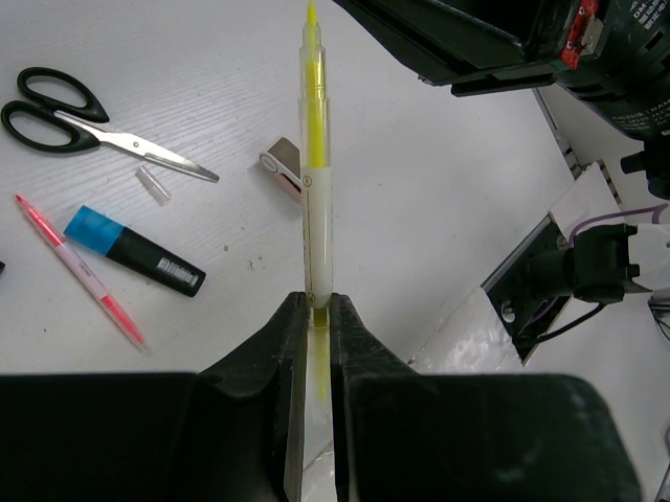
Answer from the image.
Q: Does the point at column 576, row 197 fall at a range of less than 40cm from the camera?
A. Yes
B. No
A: B
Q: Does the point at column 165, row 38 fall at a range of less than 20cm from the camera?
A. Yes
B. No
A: B
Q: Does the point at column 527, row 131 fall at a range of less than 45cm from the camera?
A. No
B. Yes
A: A
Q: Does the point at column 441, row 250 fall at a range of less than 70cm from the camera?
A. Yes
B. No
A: A
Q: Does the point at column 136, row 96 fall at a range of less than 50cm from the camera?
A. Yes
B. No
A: A
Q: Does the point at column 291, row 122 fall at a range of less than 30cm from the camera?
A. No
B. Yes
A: A
